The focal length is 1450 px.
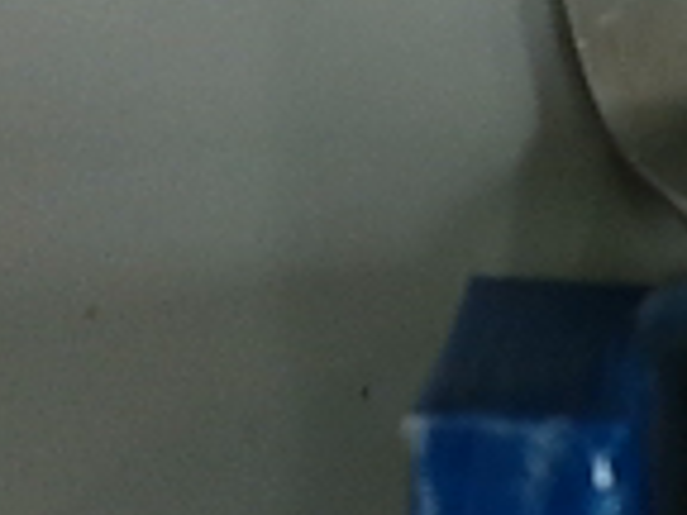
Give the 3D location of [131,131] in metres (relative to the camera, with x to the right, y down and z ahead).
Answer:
(-0.018, -0.011, 0.128)

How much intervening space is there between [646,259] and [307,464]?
3.3 cm

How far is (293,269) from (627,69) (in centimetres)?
3.3

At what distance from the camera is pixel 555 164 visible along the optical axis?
122 millimetres

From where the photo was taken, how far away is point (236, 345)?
0.12m

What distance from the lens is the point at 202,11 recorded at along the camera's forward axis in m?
0.13

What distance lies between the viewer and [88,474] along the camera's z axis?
0.12 meters

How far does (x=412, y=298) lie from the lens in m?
0.12

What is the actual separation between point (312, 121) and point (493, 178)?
0.02 meters

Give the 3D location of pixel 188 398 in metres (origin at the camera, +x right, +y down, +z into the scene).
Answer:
(-0.013, 0.012, 0.124)

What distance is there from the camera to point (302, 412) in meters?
0.12

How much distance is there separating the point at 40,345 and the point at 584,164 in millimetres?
48

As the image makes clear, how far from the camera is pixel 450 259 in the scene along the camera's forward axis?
12.2 cm

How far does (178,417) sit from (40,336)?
0.045ft

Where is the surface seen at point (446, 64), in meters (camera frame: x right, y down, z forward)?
(0.009, -0.017, 0.125)

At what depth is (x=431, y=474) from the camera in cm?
7.0

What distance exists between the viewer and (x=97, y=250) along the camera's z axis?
0.13 meters
